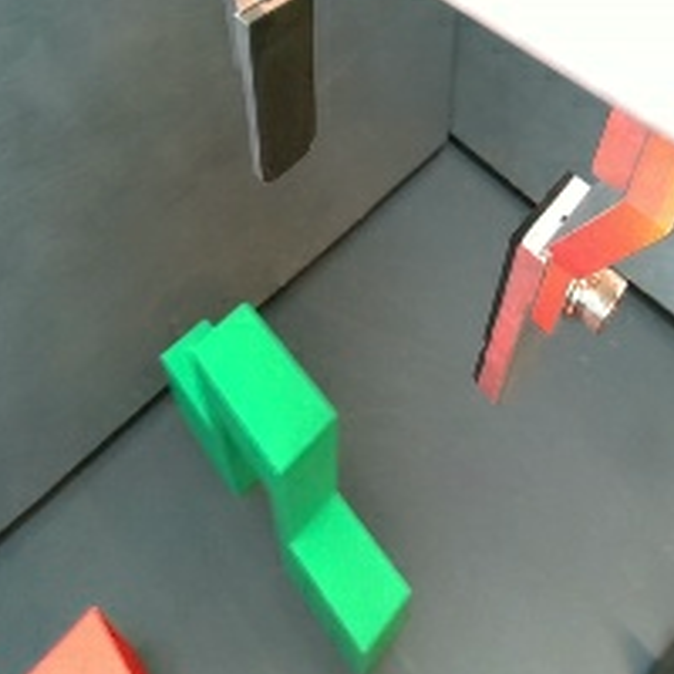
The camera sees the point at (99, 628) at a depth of 217 mm.
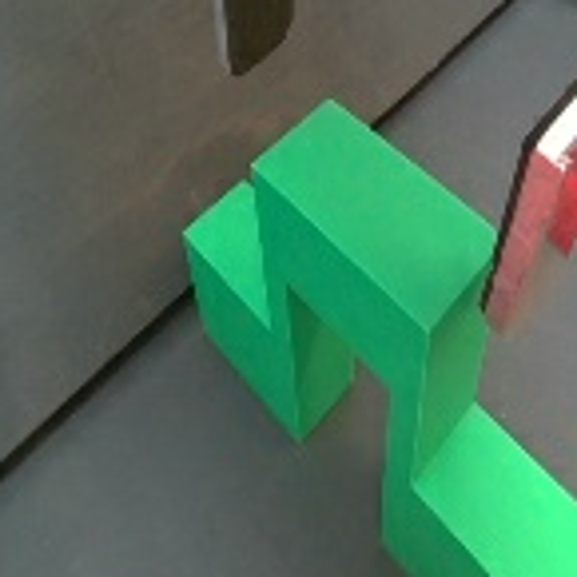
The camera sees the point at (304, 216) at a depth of 158 mm.
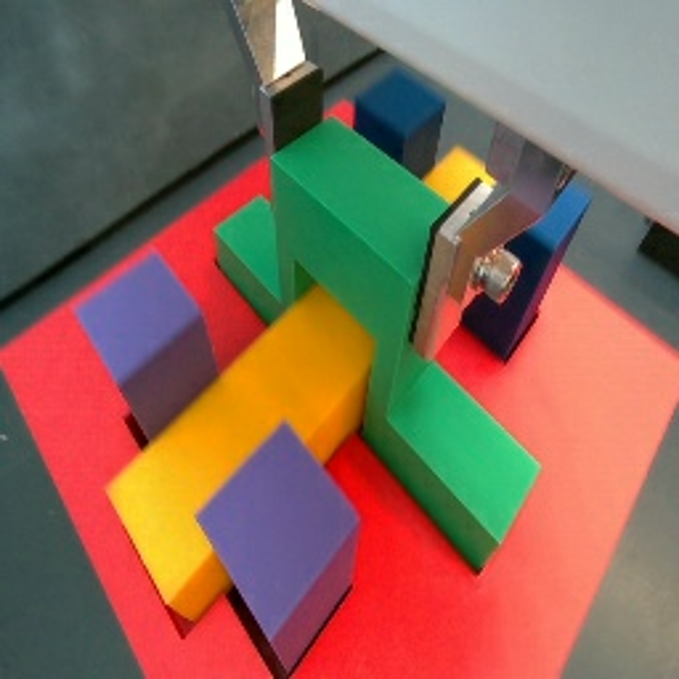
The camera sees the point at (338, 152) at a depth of 148 mm.
